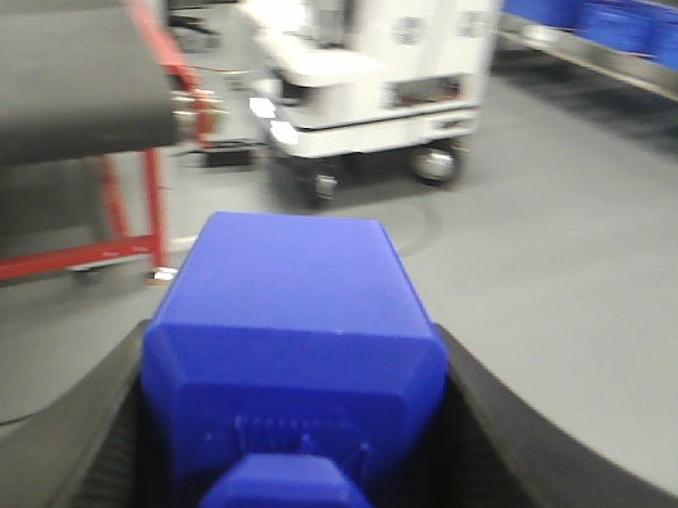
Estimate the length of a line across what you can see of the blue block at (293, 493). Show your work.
Real size ≈ 1.9 cm
Edges: (209, 493), (360, 493)
Size in the image = 360 - 209 = 151 px
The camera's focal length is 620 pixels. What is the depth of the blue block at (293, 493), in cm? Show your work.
Distance = focal length · real size / size in the image = 620 · 1.9 / 151 = 7.8 cm
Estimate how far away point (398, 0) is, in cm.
188.8
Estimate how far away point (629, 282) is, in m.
1.850
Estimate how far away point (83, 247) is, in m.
1.720
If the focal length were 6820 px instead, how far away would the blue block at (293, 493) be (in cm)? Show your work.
Distance = focal length · real size / size in the image = 6820 · 1.9 / 151 = 85.8 cm
